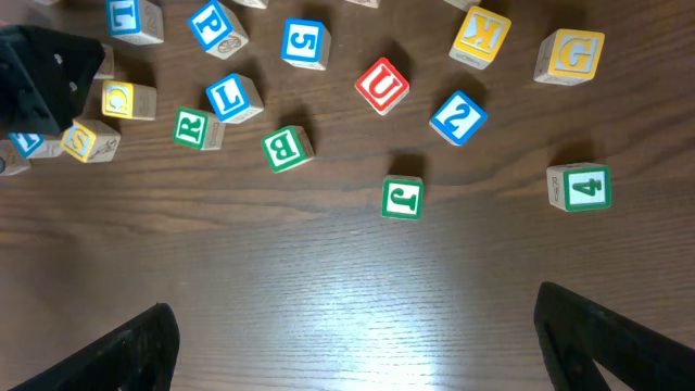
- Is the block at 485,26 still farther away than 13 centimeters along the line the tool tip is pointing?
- yes
